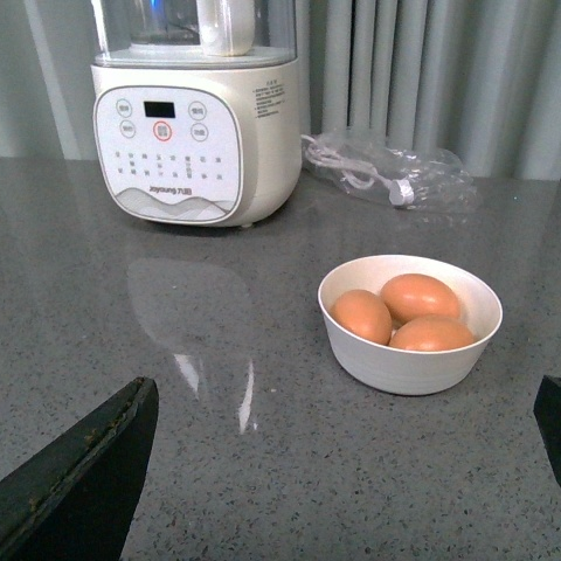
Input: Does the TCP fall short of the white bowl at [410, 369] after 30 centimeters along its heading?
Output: No
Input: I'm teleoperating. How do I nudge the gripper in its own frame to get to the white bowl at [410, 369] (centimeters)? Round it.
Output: Right by 6 centimeters, down by 11 centimeters, forward by 13 centimeters
